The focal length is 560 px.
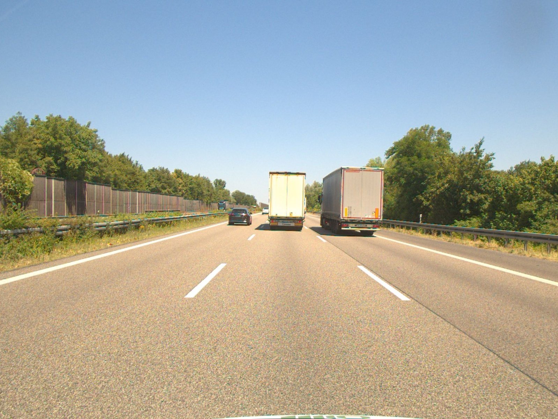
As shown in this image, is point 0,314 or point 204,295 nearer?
point 0,314

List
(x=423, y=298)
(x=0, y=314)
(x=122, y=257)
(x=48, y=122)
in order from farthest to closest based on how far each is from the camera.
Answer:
(x=48, y=122)
(x=122, y=257)
(x=423, y=298)
(x=0, y=314)

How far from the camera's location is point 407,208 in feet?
171

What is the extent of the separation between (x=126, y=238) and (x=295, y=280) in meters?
14.8

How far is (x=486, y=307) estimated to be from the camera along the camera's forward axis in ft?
29.2

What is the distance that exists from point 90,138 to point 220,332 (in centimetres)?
7593

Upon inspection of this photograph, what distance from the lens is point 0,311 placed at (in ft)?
27.5

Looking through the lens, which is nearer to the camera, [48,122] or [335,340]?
[335,340]

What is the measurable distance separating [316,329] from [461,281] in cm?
622

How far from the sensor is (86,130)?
79814 mm

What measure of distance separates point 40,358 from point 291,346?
8.54ft

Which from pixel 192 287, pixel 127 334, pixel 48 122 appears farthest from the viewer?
pixel 48 122

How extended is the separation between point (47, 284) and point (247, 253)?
8578 millimetres

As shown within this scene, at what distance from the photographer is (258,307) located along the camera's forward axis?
880 cm

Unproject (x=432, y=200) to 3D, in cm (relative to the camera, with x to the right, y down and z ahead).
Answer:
(1210, -65, 4405)

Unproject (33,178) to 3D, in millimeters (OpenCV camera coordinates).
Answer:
(-27335, -3296, 63606)

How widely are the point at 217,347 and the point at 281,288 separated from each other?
4.63 metres

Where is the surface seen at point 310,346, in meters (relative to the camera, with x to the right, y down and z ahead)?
(0.36, 1.48, 6.38)

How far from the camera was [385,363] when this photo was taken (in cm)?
567

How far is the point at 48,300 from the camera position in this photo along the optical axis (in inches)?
367

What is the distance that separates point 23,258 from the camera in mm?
15456

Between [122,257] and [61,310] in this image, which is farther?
[122,257]

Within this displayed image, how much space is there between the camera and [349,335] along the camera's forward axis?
22.3 ft
